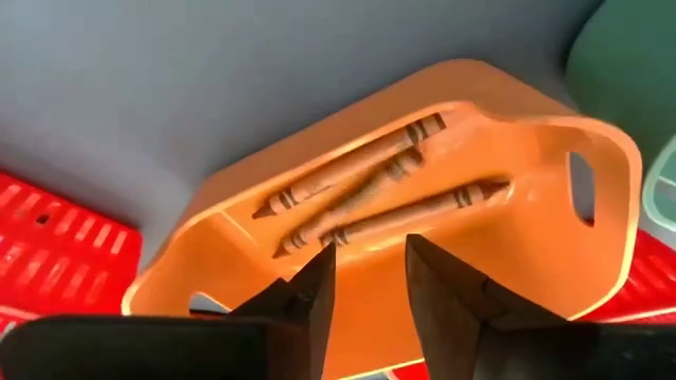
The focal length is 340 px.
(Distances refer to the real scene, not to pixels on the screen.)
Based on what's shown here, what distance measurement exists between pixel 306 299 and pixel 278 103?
0.085 m

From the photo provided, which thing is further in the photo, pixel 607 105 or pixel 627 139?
pixel 607 105

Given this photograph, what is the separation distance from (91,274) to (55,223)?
1.03 inches

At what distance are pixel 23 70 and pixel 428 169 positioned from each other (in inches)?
6.09

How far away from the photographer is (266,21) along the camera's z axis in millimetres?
109

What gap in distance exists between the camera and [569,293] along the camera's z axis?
128 mm

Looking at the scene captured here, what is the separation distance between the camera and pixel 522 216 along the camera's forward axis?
15.3cm

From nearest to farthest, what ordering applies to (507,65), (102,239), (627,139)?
(627,139)
(507,65)
(102,239)

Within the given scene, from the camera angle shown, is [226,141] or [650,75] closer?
[650,75]

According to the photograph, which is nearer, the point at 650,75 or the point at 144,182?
the point at 650,75

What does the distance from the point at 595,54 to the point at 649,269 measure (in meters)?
0.100

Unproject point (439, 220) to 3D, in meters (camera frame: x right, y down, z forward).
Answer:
(0.048, 0.013, 0.167)

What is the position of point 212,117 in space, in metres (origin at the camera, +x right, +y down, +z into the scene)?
(-0.050, -0.029, 0.132)

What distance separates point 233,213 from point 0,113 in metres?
0.092

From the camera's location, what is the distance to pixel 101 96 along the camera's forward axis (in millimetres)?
123

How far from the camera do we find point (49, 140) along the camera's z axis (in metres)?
0.134

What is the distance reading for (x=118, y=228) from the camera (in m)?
0.157

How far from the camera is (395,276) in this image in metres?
0.170

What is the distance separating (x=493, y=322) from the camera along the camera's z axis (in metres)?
0.058

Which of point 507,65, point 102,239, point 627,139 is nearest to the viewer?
point 627,139

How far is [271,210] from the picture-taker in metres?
0.153

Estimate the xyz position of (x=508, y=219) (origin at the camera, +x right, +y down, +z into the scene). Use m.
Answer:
(0.078, 0.012, 0.158)

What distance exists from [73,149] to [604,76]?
0.630ft
